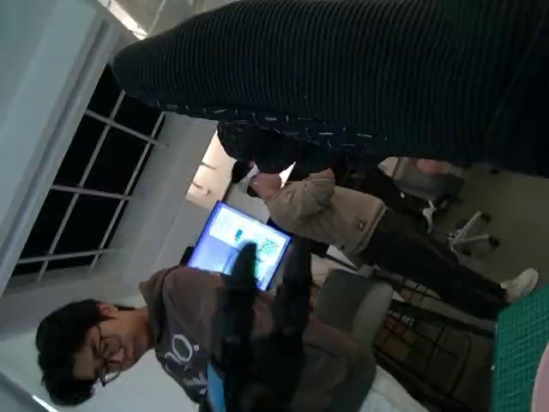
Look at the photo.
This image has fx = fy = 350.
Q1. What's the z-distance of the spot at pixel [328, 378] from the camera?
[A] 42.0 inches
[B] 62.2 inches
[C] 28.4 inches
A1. C

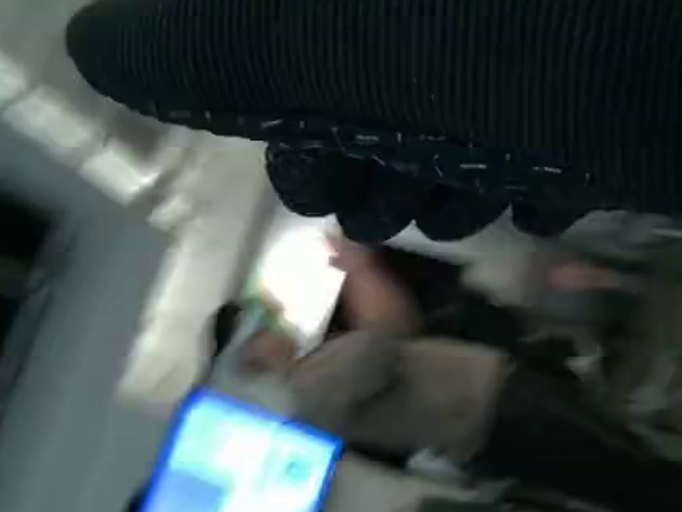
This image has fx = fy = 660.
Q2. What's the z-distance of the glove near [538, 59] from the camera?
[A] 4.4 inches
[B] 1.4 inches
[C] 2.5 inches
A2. C

